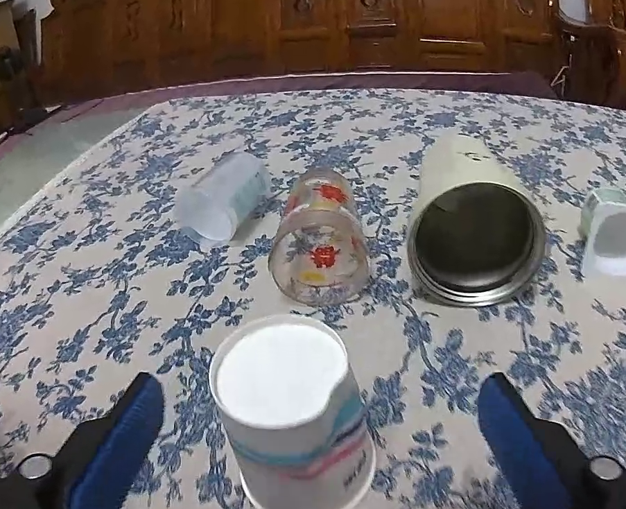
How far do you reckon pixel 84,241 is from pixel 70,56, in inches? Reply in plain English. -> As the crow flies, pixel 84,241 to pixel 70,56 is 65.5 inches.
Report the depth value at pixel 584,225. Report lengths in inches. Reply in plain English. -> The range from the camera to pixel 584,225 is 12.0 inches.
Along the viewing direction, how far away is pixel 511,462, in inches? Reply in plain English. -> In camera coordinates, pixel 511,462 has a depth of 3.4 inches.
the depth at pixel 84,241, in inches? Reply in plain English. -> The distance between the lens and pixel 84,241 is 16.1 inches.
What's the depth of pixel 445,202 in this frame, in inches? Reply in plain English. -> The picture puts pixel 445,202 at a depth of 10.1 inches.
